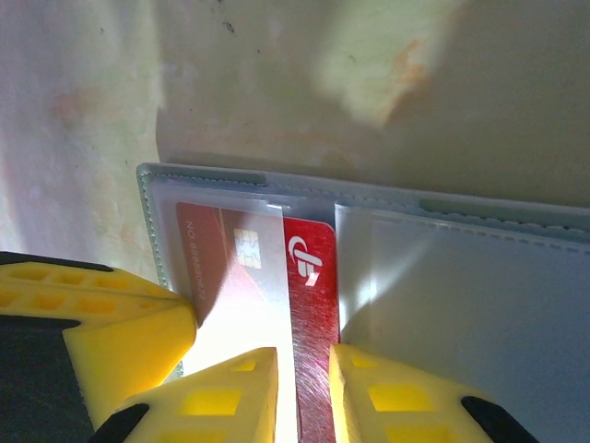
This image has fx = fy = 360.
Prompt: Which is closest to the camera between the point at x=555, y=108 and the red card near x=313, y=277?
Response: point at x=555, y=108

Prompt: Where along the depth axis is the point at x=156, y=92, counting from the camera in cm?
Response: 11.9

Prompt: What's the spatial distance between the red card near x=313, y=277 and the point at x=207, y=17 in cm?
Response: 7.4

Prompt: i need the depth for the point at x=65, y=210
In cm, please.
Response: 20.6

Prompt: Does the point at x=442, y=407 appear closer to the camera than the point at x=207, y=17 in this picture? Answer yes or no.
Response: yes

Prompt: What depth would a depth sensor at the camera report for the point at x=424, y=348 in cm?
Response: 8.1

